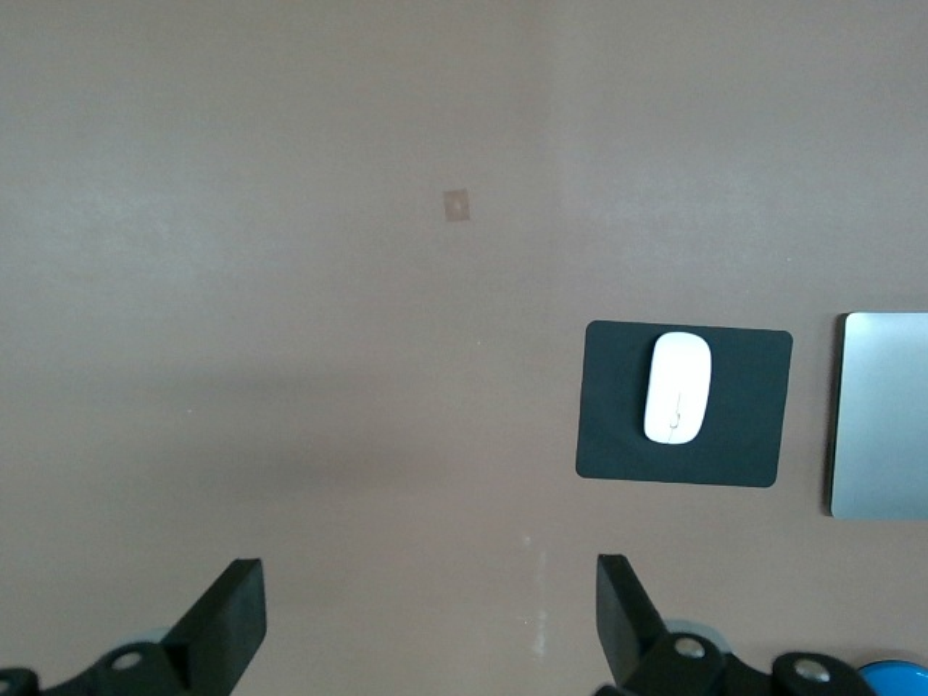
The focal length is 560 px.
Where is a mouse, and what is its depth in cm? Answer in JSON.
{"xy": [682, 361], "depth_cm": 54.9}
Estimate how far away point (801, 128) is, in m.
0.530
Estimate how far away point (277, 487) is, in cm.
58.9
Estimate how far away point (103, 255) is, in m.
0.565
